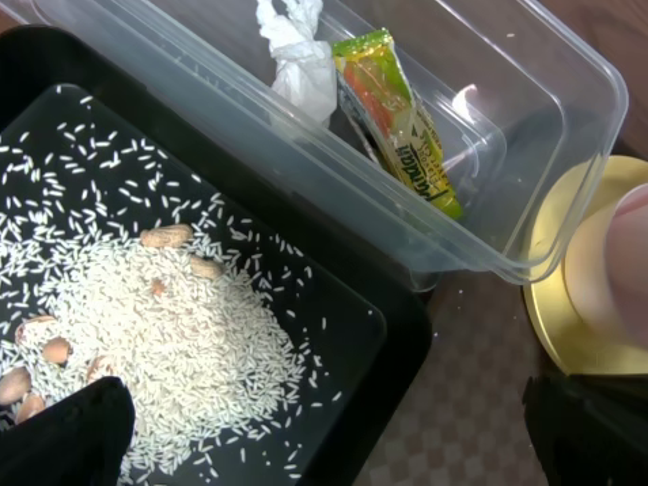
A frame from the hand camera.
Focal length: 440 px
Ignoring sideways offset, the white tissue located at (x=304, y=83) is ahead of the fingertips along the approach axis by 19 cm.
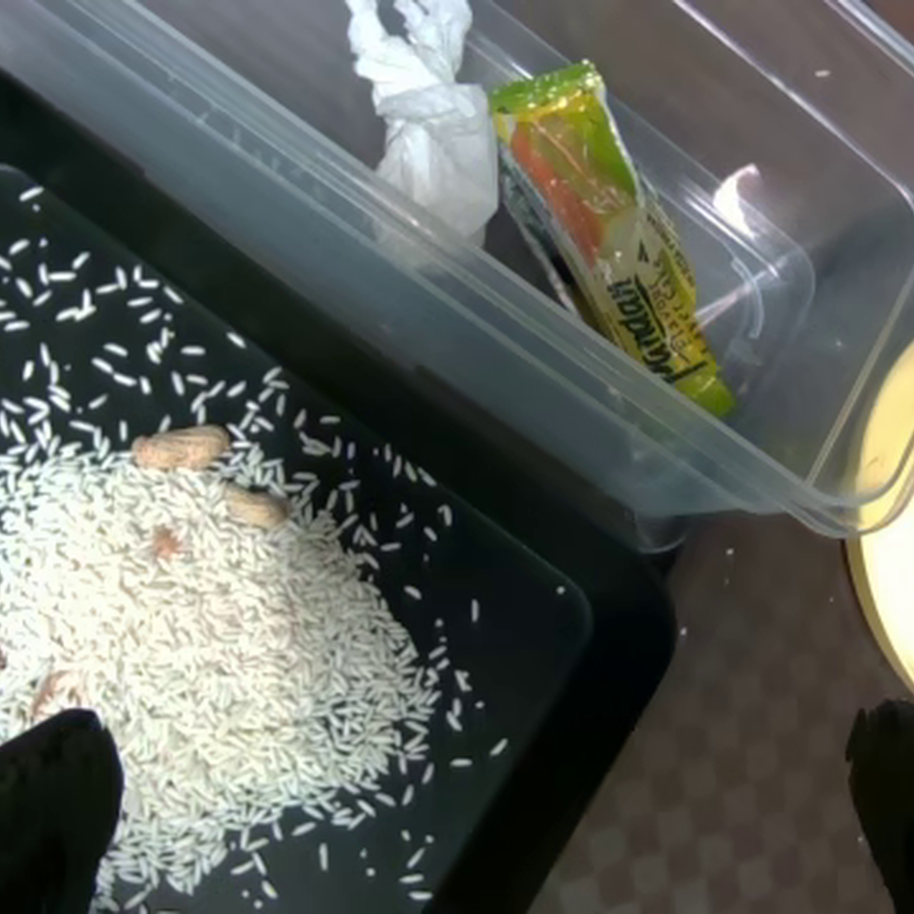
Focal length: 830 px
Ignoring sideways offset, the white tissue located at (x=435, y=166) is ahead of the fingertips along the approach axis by 20 cm.
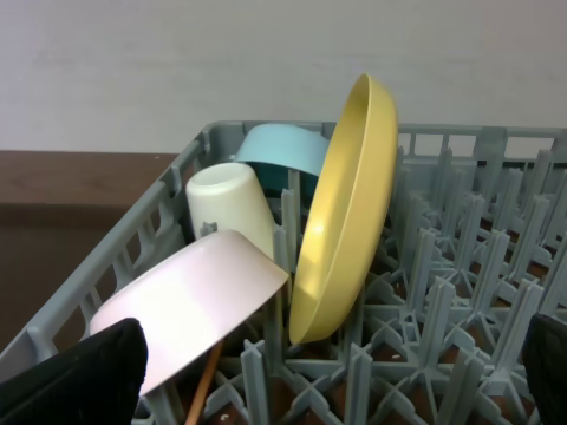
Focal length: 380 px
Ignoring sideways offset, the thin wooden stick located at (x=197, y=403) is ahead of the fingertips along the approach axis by 9 cm.
